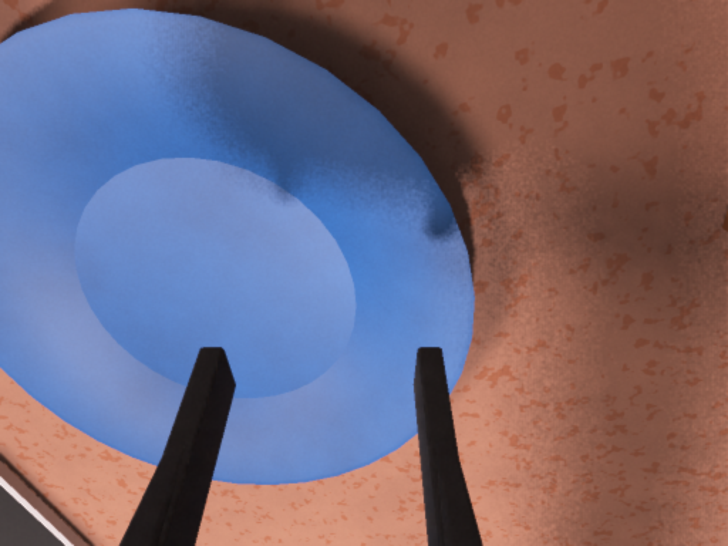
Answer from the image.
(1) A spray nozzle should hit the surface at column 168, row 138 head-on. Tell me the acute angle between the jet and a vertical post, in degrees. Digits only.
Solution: 24
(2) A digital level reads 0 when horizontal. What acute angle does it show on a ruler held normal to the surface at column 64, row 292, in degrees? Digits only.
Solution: 66
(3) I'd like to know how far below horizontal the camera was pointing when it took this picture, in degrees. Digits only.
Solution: 59
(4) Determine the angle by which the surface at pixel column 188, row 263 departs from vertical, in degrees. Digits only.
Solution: 90
